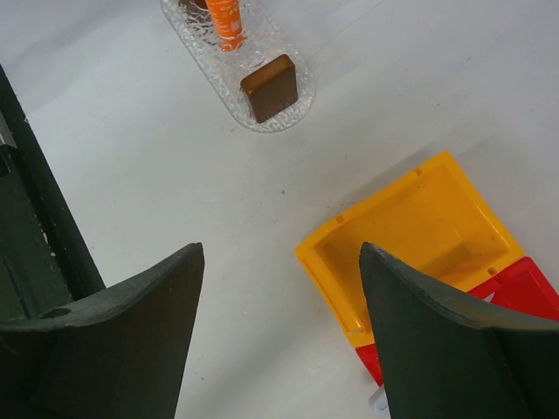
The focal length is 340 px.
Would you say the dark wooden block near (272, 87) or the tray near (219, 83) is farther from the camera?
tray
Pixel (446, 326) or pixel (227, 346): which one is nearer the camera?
pixel (446, 326)
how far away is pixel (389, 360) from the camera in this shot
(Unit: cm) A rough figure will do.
11
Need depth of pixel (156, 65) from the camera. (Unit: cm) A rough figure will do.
46
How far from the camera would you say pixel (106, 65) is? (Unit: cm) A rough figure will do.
47
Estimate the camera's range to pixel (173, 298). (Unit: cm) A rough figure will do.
11
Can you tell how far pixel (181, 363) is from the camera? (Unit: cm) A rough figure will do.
12
